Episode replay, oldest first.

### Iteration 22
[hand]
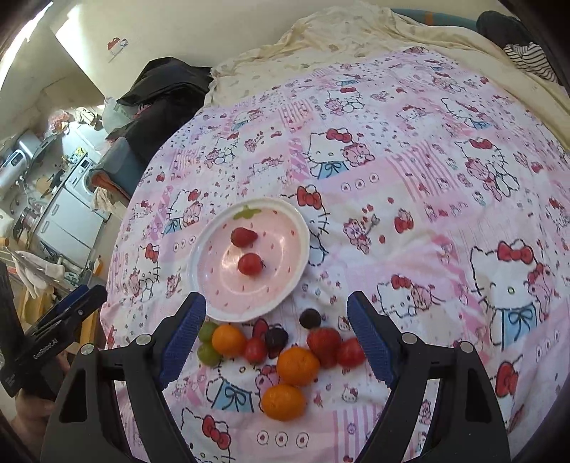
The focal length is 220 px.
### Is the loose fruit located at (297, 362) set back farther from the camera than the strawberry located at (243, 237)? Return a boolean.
false


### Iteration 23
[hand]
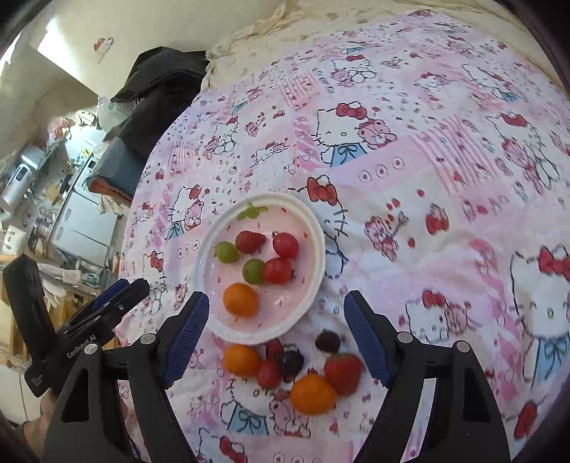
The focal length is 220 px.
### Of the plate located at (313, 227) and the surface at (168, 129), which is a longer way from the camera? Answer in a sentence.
Between the plate located at (313, 227) and the surface at (168, 129), the more distant from the lens is the surface at (168, 129).

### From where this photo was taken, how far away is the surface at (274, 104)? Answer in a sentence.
From the viewpoint of this photo, the surface at (274, 104) is 40.8 cm away.

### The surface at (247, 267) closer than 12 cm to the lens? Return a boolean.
false

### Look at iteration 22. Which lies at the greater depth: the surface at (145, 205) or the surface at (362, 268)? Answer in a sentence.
Of the surface at (145, 205) and the surface at (362, 268), the one sitting further away is the surface at (145, 205).

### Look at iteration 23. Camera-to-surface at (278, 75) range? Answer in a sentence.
The camera's distance to the surface at (278, 75) comes out to 47.7 cm.

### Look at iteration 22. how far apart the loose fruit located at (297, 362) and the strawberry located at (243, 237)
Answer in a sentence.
The real-world distance between the loose fruit located at (297, 362) and the strawberry located at (243, 237) is approximately 19.8 cm.

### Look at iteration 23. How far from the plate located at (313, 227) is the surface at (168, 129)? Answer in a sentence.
The Euclidean distance from the surface at (168, 129) to the plate located at (313, 227) measures 55.9 cm.

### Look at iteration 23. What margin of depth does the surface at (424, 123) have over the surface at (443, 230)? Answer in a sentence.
How much farther the surface at (424, 123) is than the surface at (443, 230) from the camera: 3.8 cm.

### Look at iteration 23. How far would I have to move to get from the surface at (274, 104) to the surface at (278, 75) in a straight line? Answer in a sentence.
The distance of the surface at (274, 104) from the surface at (278, 75) is about 17.0 cm.

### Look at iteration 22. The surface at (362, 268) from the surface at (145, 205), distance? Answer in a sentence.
A string stretched from the surface at (362, 268) to the surface at (145, 205) would measure 50.7 cm.

